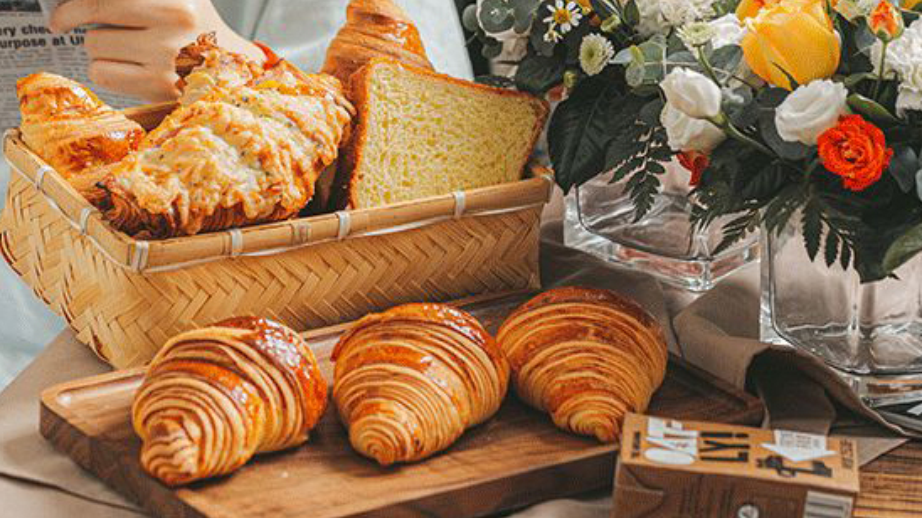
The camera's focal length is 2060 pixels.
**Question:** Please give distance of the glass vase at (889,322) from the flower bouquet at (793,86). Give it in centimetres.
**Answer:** 17.5 cm or so.

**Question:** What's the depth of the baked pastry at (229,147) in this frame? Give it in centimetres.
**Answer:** 119.4 cm or so.

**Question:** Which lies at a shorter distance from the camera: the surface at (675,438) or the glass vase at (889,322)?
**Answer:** Looks like the surface at (675,438).

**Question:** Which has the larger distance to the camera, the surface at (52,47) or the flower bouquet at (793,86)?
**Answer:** The surface at (52,47) lies farther out.

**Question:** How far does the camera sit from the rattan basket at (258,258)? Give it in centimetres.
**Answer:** 120.4 cm, roughly.

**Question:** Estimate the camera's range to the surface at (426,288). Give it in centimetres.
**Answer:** 127.7 cm, roughly.

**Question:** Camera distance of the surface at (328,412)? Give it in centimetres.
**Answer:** Somewhere near 113.3 cm.

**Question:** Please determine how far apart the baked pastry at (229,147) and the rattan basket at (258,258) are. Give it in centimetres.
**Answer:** approx 6.8 cm

